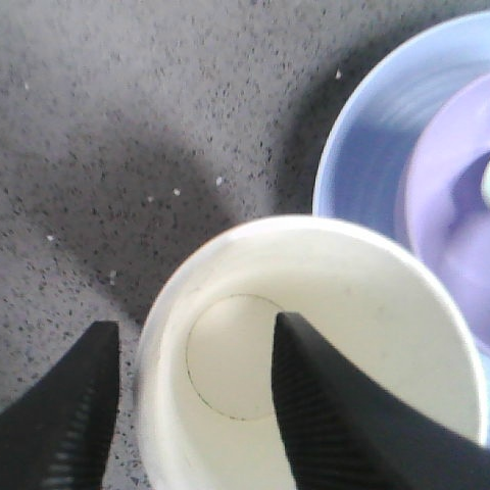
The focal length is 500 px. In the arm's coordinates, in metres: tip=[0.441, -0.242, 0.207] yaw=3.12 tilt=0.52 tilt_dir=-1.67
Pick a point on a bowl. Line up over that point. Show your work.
Bowl: at (381, 123)
Where the gripper would land: (185, 329)
Error right in the picture ≈ 0.098 m
Error up in the picture ≈ 0.097 m
Picture right, in the arm's axes = (cos(yaw), sin(yaw)) = (cos(3.12), sin(3.12)) = (-1.000, 0.022)
Picture up, in the arm's axes = (-sin(yaw), cos(yaw)) = (-0.022, -1.000)
Move = error right × picture right + error up × picture up = 0.098 × (-1.000, 0.022) + 0.097 × (-0.022, -1.000) = (-0.100, -0.095) m
New position = tip + move = (0.441, -0.242) + (-0.100, -0.095) = (0.341, -0.337) m
Distance to move = √((-0.100)² + (-0.095)²) = 0.138 m
Lined up to begin with (within 0.02 m)? 0.138 ≥ 0.02, so no
